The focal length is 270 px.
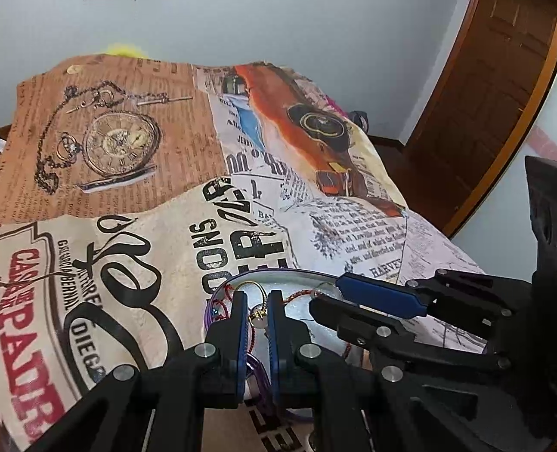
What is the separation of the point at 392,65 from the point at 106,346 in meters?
1.955

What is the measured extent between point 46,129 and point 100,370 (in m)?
0.389

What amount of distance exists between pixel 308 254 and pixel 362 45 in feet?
5.233

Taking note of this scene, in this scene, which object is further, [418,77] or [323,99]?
[418,77]

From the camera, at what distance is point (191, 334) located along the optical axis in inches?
5.80

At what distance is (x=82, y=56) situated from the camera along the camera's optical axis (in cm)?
37.4

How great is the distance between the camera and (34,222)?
227mm

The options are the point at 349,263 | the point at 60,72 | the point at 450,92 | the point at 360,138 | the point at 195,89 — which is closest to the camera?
the point at 349,263

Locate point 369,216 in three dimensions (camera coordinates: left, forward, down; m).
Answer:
(-0.103, 0.286, -0.011)

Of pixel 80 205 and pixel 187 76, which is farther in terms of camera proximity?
pixel 187 76

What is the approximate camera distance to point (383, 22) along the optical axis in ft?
3.766

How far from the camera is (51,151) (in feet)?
0.900

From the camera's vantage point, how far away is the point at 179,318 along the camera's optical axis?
0.498 feet

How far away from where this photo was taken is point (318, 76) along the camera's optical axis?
4.441 feet

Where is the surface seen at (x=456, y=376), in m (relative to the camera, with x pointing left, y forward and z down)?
(-0.073, 0.076, 0.059)

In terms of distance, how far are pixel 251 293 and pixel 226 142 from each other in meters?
0.285

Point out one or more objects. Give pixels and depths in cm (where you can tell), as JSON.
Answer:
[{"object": "small gold earring", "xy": [259, 320], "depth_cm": 14.9}, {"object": "wooden door", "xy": [487, 85]}]

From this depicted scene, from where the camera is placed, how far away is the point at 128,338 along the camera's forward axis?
147 millimetres
